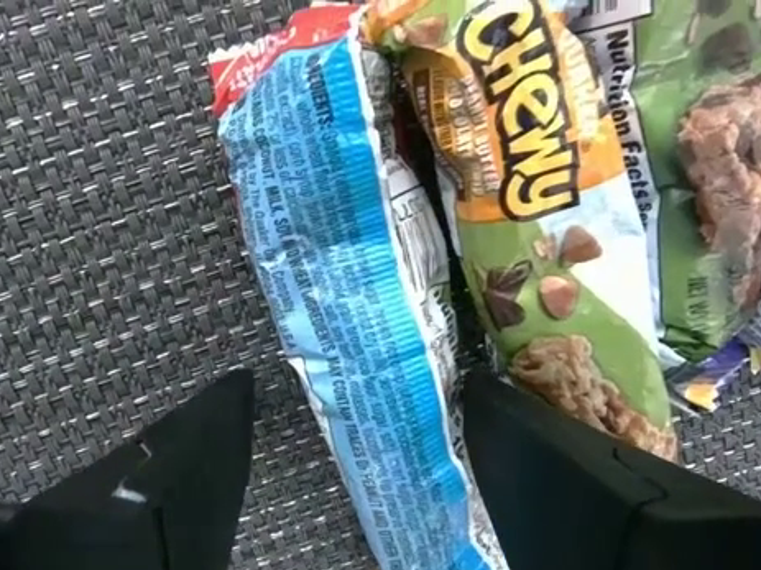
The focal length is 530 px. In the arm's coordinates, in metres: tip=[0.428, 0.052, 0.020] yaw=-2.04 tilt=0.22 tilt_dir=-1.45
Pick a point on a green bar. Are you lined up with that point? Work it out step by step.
Green bar: at (553, 247)
Where the gripper would land: (359, 393)
Gap right in the picture ≈ 0.026 m
Gap up in the picture ≈ 0.032 m
Picture right, in the arm's axes = (cos(yaw), sin(yaw)) = (cos(-2.04), sin(-2.04)) = (-0.452, -0.892)
Picture up, in the arm's axes = (-sin(yaw), cos(yaw)) = (0.892, -0.452)
Move = gap right * picture right + gap up * picture up = 0.026 * (-0.452, -0.892) + 0.032 * (0.892, -0.452) = (0.017, -0.038) m
Goal = tip + move = (0.428, 0.052) + (0.017, -0.038) = (0.445, 0.014) m
Length of the move = sqrt(0.017^2 + (-0.038)^2) = 0.042 m
Lined up (within 0.02 m)? 0.042 >= 0.02, so no
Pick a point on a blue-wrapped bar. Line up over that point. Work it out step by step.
Blue-wrapped bar: at (345, 281)
Where the gripper would land: (359, 393)
Gap right in the picture ≈ -0.007 m
Gap up in the picture ≈ 0.027 m
Picture right, in the arm's axes = (cos(yaw), sin(yaw)) = (cos(-2.04), sin(-2.04)) = (-0.452, -0.892)
Picture up, in the arm's axes = (-sin(yaw), cos(yaw)) = (0.892, -0.452)
Move = gap right * picture right + gap up * picture up = -0.007 * (-0.452, -0.892) + 0.027 * (0.892, -0.452) = (0.027, -0.006) m
Goal = tip + move = (0.428, 0.052) + (0.027, -0.006) = (0.455, 0.046) m
Length of the move = sqrt(0.027^2 + (-0.006)^2) = 0.028 m
Lined up already (within 0.02 m)? 0.028 >= 0.02, so no
